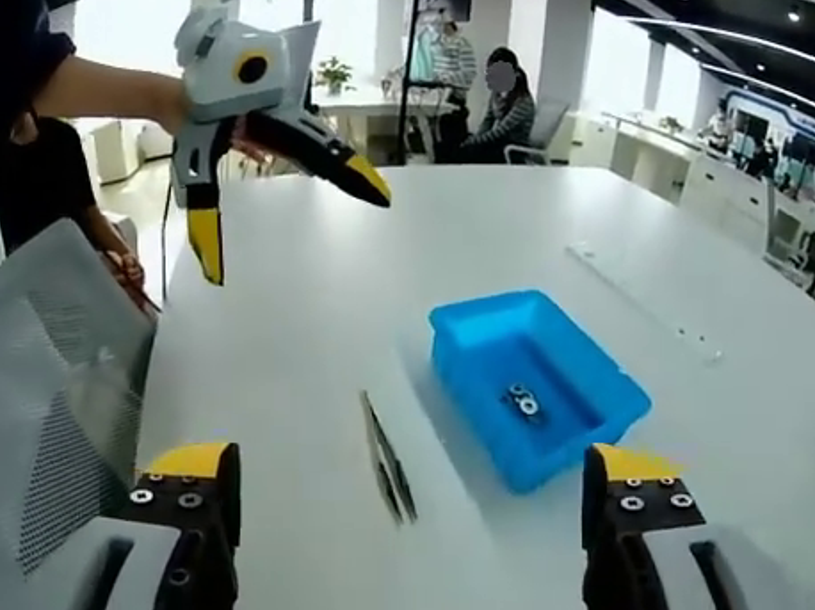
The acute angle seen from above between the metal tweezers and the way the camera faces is 21 deg.
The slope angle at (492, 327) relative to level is 81 deg.
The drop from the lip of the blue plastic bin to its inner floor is 5.1 cm.
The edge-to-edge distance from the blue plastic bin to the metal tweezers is 5.8 cm.
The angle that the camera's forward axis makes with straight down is 53 deg.
